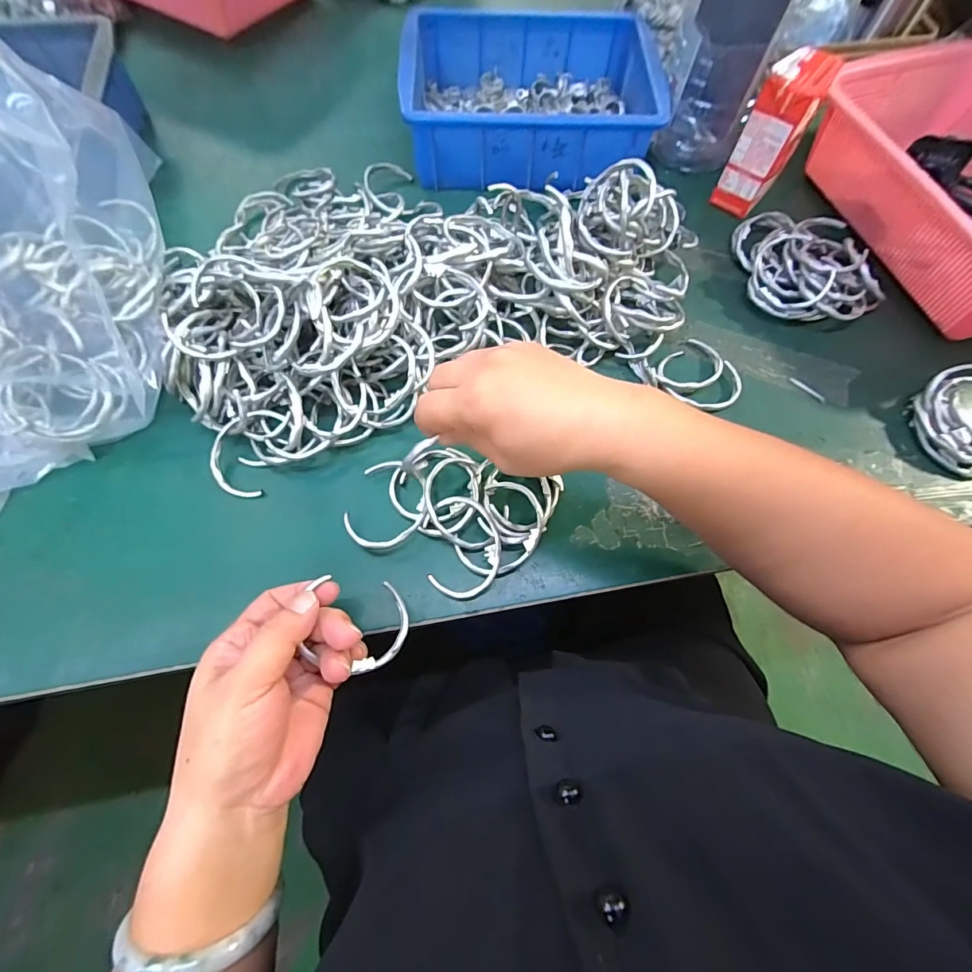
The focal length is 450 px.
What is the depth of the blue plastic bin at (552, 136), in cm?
45.8
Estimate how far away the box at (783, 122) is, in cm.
42.1
